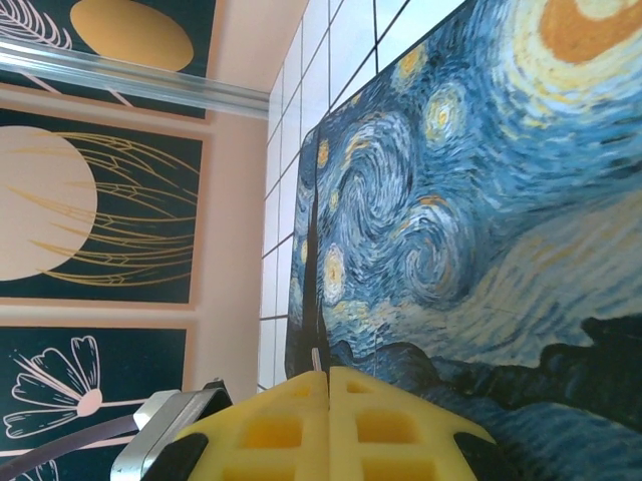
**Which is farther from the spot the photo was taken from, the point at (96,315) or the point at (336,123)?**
The point at (96,315) is farther.

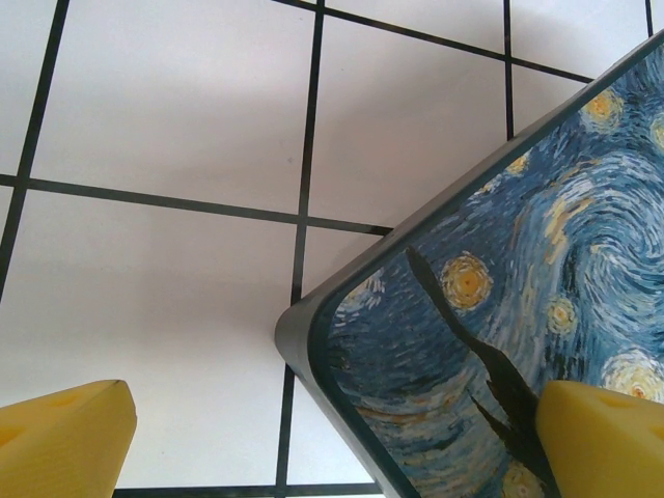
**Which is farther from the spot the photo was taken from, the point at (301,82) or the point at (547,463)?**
The point at (301,82) is farther.

